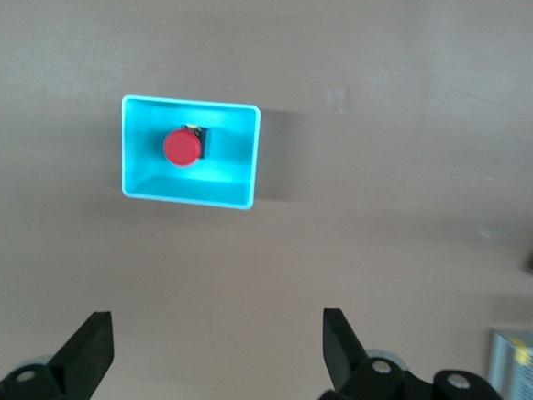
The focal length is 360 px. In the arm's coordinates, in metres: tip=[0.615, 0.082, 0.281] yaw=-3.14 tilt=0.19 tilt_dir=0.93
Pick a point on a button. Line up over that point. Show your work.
Button: at (182, 147)
Going straight down, the gripper lands at: (259, 179)
Gap right in the image ≈ -0.074 m
Gap up in the image ≈ 0.051 m
Image right, in the arm's axes = (cos(yaw), sin(yaw)) = (cos(-3.14), sin(-3.14)) = (-1.000, -0.002)
Image up, in the arm's axes = (-sin(yaw), cos(yaw)) = (0.002, -1.000)
Move = gap right * image right + gap up * image up = -0.074 * (-1.000, -0.002) + 0.051 * (0.002, -1.000) = (0.074, -0.051) m
Goal = tip + move = (0.615, 0.082) + (0.074, -0.051) = (0.689, 0.031) m
Distance to move = sqrt(0.074^2 + (-0.051)^2) = 0.090 m
Lined up before the move (within 0.02 m)? 0.090 >= 0.02, so no
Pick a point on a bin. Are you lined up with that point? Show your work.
Bin: at (189, 195)
Going straight down, the gripper lands at: (259, 179)
Gap right in the image ≈ -0.075 m
Gap up in the image ≈ -0.007 m
Image right, in the arm's axes = (cos(yaw), sin(yaw)) = (cos(-3.14), sin(-3.14)) = (-1.000, -0.002)
Image up, in the arm's axes = (-sin(yaw), cos(yaw)) = (0.002, -1.000)
Move = gap right * image right + gap up * image up = -0.075 * (-1.000, -0.002) + (-0.007) * (0.002, -1.000) = (0.075, 0.007) m
Goal = tip + move = (0.615, 0.082) + (0.075, 0.007) = (0.690, 0.089) m
Distance to move = sqrt(0.075^2 + 0.007^2) = 0.075 m
Lined up (within 0.02 m)? 0.075 >= 0.02, so no
